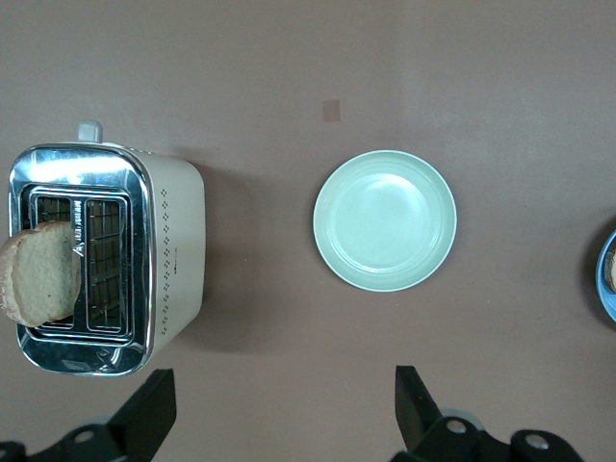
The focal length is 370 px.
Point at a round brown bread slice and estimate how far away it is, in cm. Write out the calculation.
Pixel: (38, 276)
Opposite edges: (40, 223), (40, 324)
Span in pixels = 324 - 223 = 101 px
Physical span ≈ 10.2 cm
Distance = focal length · physical span / span in pixels = 370 · 10.2 / 101 = 37.4 cm
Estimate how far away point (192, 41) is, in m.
0.525
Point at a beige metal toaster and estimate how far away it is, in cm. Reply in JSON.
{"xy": [173, 255], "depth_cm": 42.8}
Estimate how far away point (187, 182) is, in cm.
47.5
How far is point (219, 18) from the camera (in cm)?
51.9
